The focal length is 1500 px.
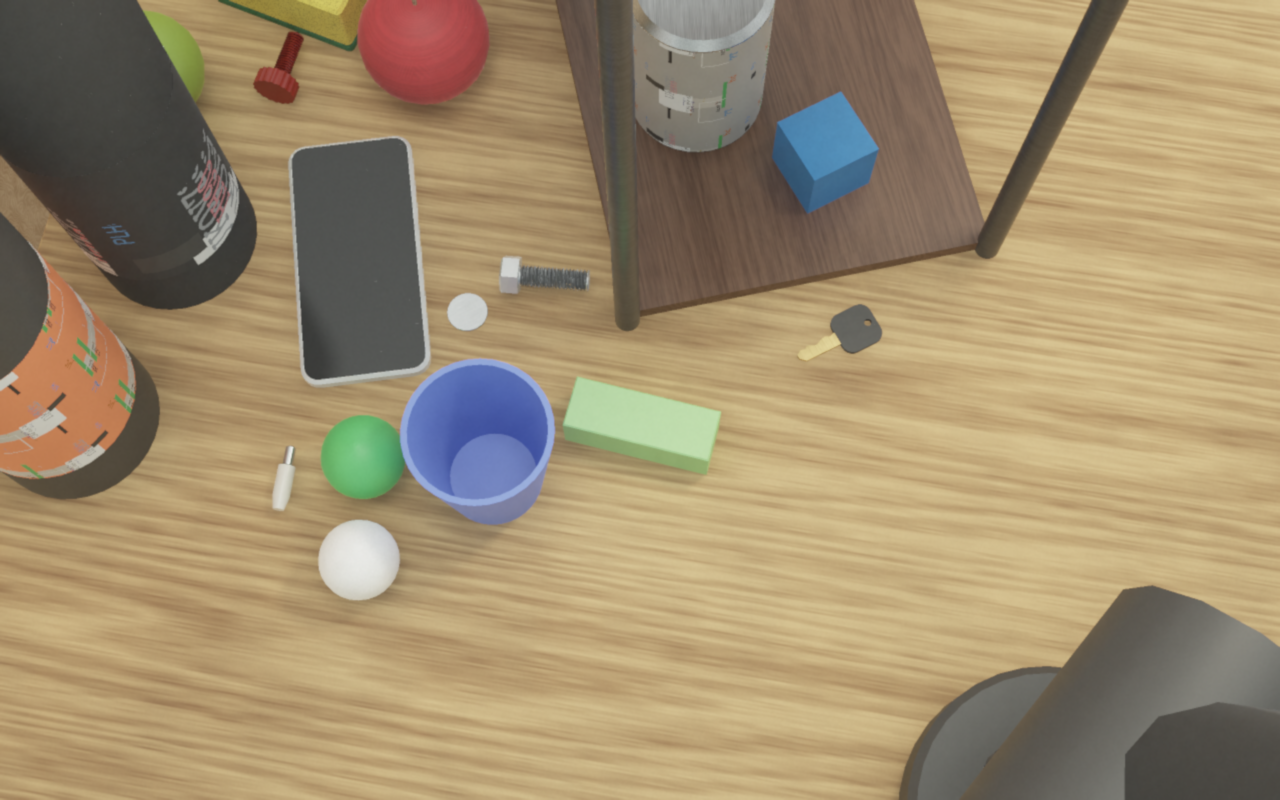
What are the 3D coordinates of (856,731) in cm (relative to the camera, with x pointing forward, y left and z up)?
(73.9, -10.6, -16.3)

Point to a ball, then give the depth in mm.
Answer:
(358,560), 729 mm

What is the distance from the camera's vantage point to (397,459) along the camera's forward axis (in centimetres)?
75.5

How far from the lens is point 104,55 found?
0.61 metres

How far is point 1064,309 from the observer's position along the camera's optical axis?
31.91 inches

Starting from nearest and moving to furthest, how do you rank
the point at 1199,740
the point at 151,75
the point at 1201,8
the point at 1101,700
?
1. the point at 1199,740
2. the point at 1101,700
3. the point at 151,75
4. the point at 1201,8

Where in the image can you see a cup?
(479,439)

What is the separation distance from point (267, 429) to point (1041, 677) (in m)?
0.41

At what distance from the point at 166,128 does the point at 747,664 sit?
377 millimetres

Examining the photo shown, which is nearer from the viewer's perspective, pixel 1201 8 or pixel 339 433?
pixel 339 433

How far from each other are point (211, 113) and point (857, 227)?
37.0 centimetres

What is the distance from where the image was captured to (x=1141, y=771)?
0.51 metres

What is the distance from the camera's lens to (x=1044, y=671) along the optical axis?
71.4 centimetres

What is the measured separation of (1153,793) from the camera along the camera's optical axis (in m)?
0.50

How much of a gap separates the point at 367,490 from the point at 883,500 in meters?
0.26

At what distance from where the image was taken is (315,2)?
0.83 metres

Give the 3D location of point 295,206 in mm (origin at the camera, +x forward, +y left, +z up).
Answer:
(825, 189, 106)

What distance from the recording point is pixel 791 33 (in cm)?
85.6

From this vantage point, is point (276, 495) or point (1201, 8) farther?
point (1201, 8)
